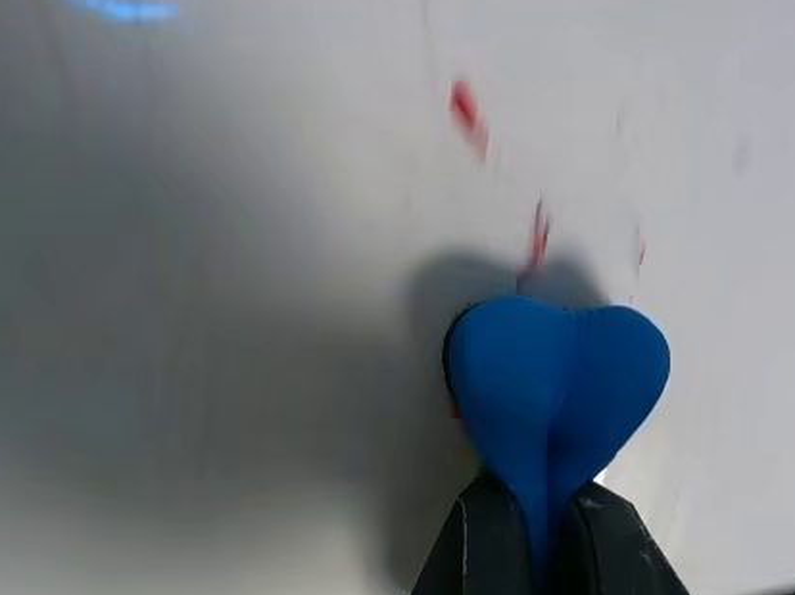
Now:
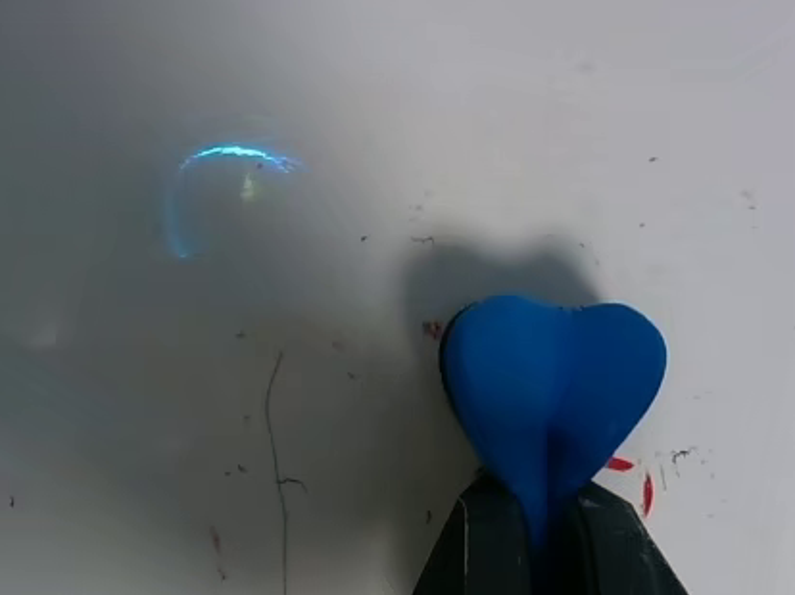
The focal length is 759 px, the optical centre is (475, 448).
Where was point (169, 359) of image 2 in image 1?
out of view
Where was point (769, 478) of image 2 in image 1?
out of view
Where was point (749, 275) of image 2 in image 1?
out of view
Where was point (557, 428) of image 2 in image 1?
moved
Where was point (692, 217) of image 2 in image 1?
out of view
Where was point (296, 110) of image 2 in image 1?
out of view
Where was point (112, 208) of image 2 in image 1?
out of view
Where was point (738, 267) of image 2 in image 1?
out of view
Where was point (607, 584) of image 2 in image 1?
on the gripper
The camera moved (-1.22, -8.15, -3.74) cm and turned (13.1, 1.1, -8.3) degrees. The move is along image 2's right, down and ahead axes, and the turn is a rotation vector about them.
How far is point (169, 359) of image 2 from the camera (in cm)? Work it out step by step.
Same point in image 1: out of view, so can't triangulate
Estimated depth ≈ 12.1 cm
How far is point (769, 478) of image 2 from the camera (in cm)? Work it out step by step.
Same point in image 1: out of view, so can't triangulate
Estimated depth ≈ 16.1 cm
